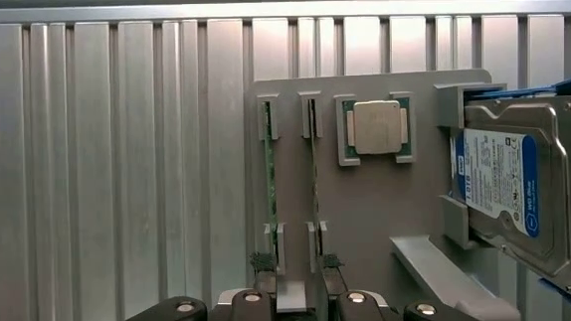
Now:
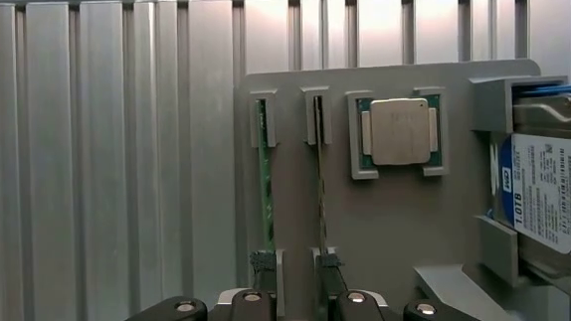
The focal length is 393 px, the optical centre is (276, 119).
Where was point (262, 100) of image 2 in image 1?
[267, 102]
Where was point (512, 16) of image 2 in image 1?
[470, 33]
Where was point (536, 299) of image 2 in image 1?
[487, 261]
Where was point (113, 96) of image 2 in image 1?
[145, 99]
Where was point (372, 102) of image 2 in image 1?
[355, 104]
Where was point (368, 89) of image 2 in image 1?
[352, 93]
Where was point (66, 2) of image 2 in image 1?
[106, 22]
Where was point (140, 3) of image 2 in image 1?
[168, 23]
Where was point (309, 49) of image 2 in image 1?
[305, 60]
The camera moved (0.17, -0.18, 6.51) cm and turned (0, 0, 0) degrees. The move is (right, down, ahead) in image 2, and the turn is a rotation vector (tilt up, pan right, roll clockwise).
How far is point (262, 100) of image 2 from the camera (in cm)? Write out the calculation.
Match in image 1: (267, 102)
Lens distortion: small
With the camera's turn undone = (267, 102) rotated by (0, 0, 0) degrees = (267, 102)
Disparity in x = 267 - 262 = 5 px, too small to triangulate
Depth by eye ≈ 25.0 cm
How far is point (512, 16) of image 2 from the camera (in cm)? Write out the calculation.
Match in image 1: (470, 33)
Lens distortion: small
With the camera's turn undone = (470, 33) rotated by (0, 0, 0) degrees = (470, 33)
Disparity in x = 470 - 512 = -42 px
Pixels from centre = 470 - 276 = 194 px
Depth = (focal length × move right - pixels from centre × move ahead) / disparity = (393 × 0.17 - 194 × 6.51) / (-42) = (66.81 - 1262.94) / (-42) = -1196.13 / (-42) = 28.5 cm
